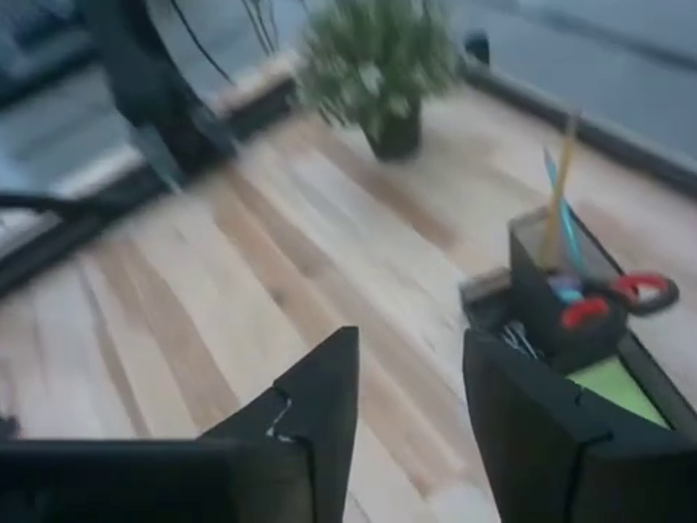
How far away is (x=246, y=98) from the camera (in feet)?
2.554

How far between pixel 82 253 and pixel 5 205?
0.113 metres

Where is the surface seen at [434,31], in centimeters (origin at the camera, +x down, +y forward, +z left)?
(-23.7, 48.1, -9.0)

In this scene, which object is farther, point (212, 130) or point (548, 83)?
point (548, 83)

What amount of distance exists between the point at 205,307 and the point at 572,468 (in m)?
0.539

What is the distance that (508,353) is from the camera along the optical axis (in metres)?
0.089

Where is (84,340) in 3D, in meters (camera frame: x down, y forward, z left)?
(0.096, 0.578, 0.318)

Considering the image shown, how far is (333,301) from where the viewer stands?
0.519 metres

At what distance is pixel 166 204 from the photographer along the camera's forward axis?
69.4cm

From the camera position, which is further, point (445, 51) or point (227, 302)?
point (227, 302)

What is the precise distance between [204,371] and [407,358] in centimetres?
21.9

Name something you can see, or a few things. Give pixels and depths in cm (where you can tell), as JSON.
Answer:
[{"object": "yellow pencil", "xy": [559, 189]}, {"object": "organizer", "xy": [584, 327], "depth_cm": 31.9}]

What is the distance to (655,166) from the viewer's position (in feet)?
1.654

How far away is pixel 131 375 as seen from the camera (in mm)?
529

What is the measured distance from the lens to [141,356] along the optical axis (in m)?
0.542

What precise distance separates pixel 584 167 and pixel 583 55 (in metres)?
1.757

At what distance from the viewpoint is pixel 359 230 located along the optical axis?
1.869 ft
